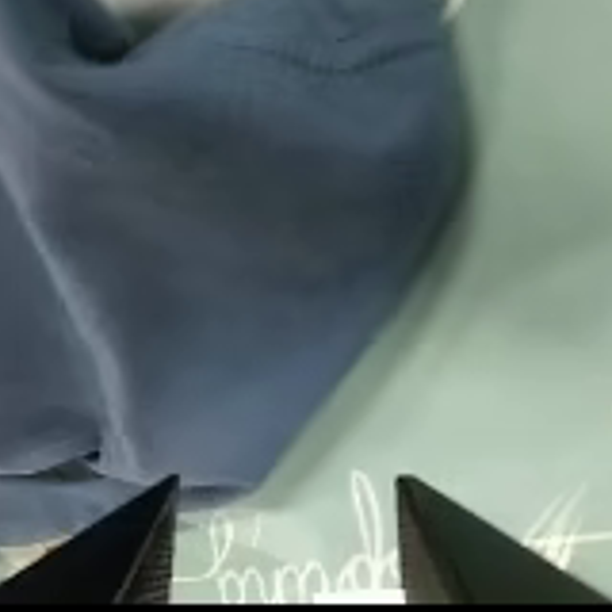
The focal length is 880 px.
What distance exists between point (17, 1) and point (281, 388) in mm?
124

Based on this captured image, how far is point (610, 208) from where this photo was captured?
0.17 metres

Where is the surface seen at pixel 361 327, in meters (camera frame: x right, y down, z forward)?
(0.014, 0.005, 0.223)

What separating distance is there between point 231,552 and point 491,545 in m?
0.16

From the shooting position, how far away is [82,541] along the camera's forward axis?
0.15 meters

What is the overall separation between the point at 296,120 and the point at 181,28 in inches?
1.50

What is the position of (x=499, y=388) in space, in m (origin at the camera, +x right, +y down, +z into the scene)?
(0.046, 0.020, 0.208)

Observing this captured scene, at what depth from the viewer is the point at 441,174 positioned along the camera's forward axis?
0.19 m

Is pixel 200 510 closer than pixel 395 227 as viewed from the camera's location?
No

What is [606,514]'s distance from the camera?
0.672 ft

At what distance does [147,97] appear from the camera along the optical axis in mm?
212

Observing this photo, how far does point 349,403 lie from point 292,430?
23mm

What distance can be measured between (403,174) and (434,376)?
52mm

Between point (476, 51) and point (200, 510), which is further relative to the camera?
point (200, 510)

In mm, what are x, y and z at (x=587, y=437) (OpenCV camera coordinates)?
(63, 30, 199)

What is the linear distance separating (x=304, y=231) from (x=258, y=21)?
0.05 metres

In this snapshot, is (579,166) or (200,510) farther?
(200,510)

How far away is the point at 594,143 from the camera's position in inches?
6.78

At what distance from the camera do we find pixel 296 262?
0.716 feet

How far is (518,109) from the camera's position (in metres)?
0.18

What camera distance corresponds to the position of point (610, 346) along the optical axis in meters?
0.19
